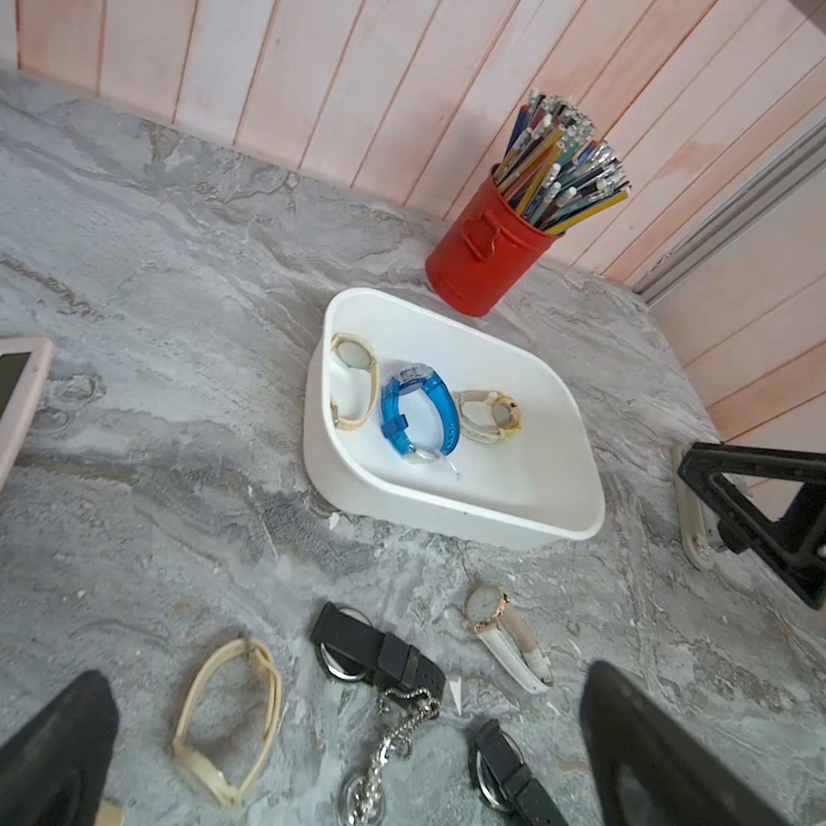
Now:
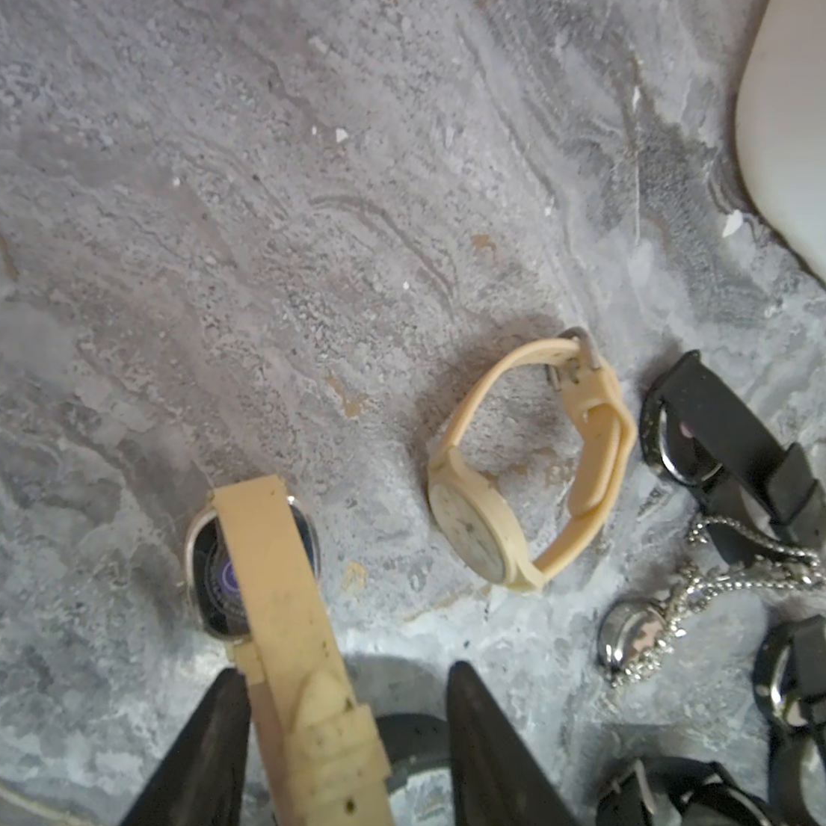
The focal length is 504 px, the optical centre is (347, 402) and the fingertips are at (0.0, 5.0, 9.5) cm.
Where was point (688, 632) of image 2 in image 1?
[407, 777]
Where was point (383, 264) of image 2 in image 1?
[121, 647]
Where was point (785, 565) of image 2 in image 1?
[414, 704]
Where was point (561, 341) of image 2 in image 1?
[236, 640]
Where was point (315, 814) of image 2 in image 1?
out of view
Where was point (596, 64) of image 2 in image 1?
[221, 487]
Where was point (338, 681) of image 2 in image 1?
out of view
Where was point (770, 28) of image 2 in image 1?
[305, 432]
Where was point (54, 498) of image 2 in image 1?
out of view
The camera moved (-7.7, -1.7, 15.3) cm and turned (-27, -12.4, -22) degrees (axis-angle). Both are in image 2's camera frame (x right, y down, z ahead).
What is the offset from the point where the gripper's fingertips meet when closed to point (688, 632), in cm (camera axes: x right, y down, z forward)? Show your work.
Match in image 1: (407, 777)
Lens distortion: small
Without the rotation = (407, 777) rotated by (27, 12.4, 22) degrees = (417, 510)
Shift in x = 417 - 688 = -271 px
Pixels from centre = 417 - 347 = 70 px
Depth = (focal length * move right - pixels from centre * move ahead) / shift = (504 * (-7.7) - 70 * 15.3) / (-271) = (-3880.8 - 1071) / (-271) = -4951.8 / (-271) = 18.3 cm
Right of the camera ~ 12.4 cm
Down from the camera ~ 7.8 cm
From the fingertips = (right, down, depth) - fingertips = (12.4, 7.8, 18.3) - (0.0, 5.0, 9.5) = (12.4, 2.8, 8.8) cm
Between the fingers? no
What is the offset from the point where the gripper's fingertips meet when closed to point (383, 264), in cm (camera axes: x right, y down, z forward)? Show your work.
Match in image 1: (121, 647)
Lens distortion: small
Without the rotation = (121, 647) rotated by (27, 12.4, 22) degrees = (230, 322)
Shift in x = 230 - 383 = -153 px
Pixels from centre = 230 - 347 = -117 px
Depth = (focal length * move right - pixels from centre * move ahead) / shift = (504 * (-7.7) - (-117) * 15.3) / (-153) = (-3880.8 - (-1790.1)) / (-153) = -2090.7 / (-153) = 13.7 cm
Right of the camera ~ 1.0 cm
Down from the camera ~ -3.5 cm
From the fingertips = (right, down, depth) - fingertips = (1.0, -3.5, 13.7) - (0.0, 5.0, 9.5) = (1.0, -8.5, 4.2) cm
Between the fingers? no
